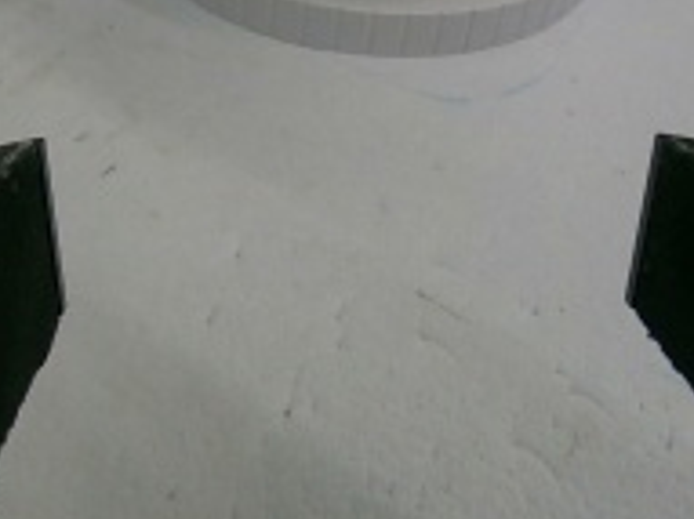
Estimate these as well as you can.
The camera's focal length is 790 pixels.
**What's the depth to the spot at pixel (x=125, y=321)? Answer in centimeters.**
16.9 centimeters

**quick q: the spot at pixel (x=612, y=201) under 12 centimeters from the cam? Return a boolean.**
false

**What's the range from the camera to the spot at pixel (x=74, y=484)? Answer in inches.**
5.7 inches

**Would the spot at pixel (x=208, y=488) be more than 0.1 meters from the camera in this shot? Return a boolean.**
true

